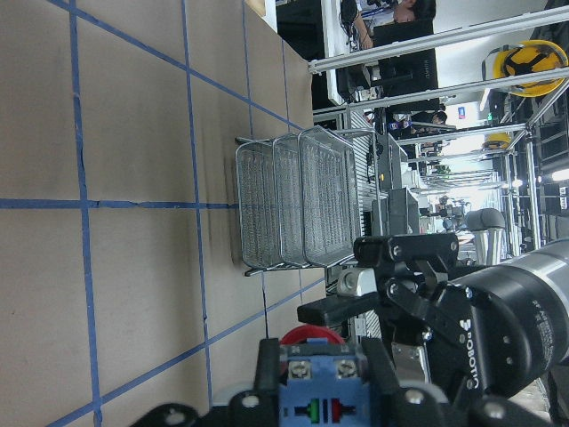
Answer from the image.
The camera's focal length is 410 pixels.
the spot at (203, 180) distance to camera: 29.1 inches
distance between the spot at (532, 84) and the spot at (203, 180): 66.7 inches
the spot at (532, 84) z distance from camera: 70.8 inches
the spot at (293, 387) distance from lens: 4.5 inches
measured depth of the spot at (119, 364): 20.9 inches
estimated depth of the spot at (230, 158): 33.0 inches
